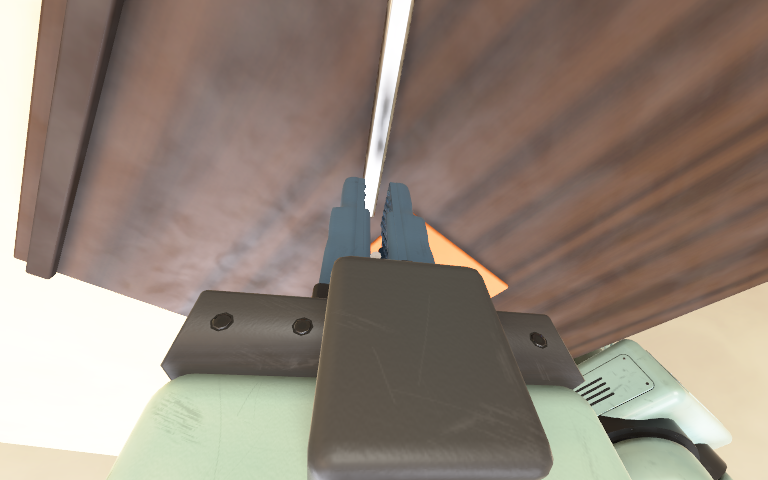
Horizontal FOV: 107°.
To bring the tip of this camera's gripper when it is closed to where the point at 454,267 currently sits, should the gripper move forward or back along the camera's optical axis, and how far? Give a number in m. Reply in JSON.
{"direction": "back", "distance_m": 0.098}

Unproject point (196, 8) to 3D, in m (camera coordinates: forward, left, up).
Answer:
(0.127, 0.084, 0.103)

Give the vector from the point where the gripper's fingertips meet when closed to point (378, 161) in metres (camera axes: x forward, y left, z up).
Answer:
(0.016, -0.002, 0.027)

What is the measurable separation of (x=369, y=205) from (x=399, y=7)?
0.346 ft

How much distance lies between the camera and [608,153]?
0.181 m

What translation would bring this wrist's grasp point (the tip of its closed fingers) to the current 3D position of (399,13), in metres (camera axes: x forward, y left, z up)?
(-0.030, -0.013, 0.080)

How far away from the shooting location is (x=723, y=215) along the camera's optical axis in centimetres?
21.9

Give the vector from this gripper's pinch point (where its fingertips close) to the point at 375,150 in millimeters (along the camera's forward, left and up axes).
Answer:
(11, -1, 32)

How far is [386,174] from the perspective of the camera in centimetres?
18.4

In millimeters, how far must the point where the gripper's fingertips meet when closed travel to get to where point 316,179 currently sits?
50

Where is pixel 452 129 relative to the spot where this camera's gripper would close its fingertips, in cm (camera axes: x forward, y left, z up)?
(1.0, -4.6, 4.4)

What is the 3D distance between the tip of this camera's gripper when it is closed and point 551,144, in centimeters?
11.7

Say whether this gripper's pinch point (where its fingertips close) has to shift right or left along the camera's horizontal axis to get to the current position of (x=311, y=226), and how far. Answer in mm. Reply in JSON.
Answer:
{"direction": "left", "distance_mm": 48}

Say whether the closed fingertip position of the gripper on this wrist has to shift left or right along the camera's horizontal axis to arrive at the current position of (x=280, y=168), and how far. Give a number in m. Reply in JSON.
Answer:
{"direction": "left", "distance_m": 0.059}

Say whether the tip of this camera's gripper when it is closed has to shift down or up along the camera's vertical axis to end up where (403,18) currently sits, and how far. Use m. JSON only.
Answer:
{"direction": "up", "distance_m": 0.079}

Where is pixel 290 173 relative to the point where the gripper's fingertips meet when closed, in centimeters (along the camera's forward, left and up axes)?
(2.4, 5.4, 2.1)

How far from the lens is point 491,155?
0.586ft

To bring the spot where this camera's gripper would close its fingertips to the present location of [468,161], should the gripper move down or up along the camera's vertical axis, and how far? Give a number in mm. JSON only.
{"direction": "up", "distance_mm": 29}
